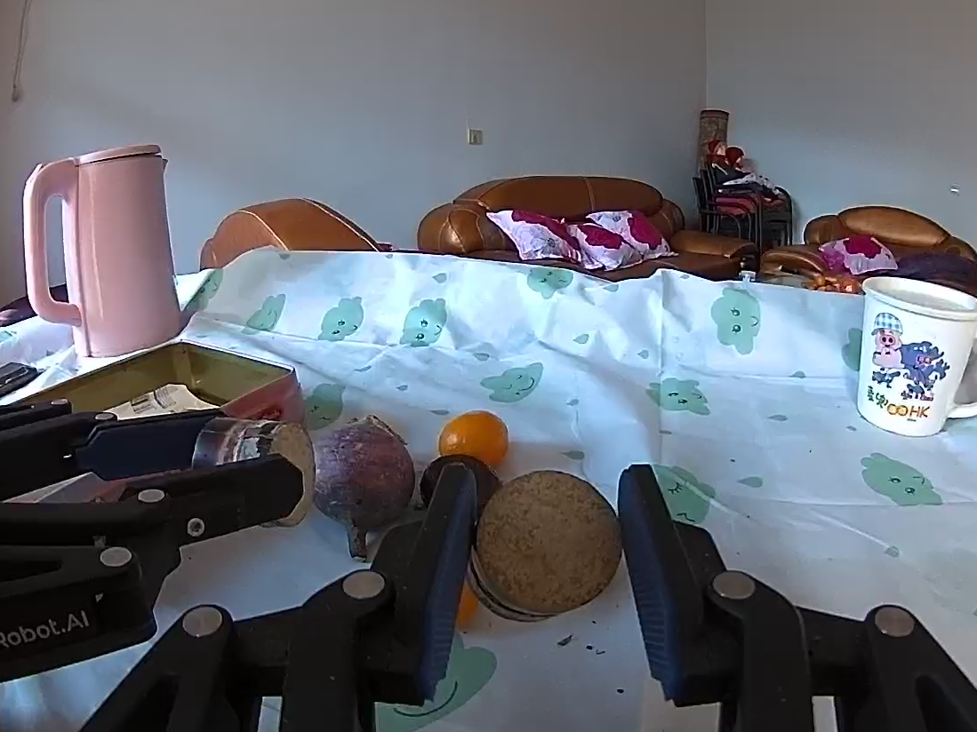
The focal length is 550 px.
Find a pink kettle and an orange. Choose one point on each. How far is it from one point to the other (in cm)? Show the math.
Pink kettle: pixel (124, 307), depth ≈ 44.2 cm
Orange: pixel (479, 435), depth ≈ 27.7 cm
Difference in the image plane ≈ 40.9 cm
Depth difference = 44.2 − 27.7 = 16.5 cm
Distance = √(difference in the image plane² + depth difference²) = √(40.9² + 16.5²) = 44.1 cm
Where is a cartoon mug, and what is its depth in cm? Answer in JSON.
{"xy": [924, 331], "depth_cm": 29.4}
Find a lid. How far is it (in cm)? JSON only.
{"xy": [124, 151], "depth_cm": 40.6}
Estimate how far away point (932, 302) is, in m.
0.323
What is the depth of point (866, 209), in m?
3.444
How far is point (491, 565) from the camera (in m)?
0.106
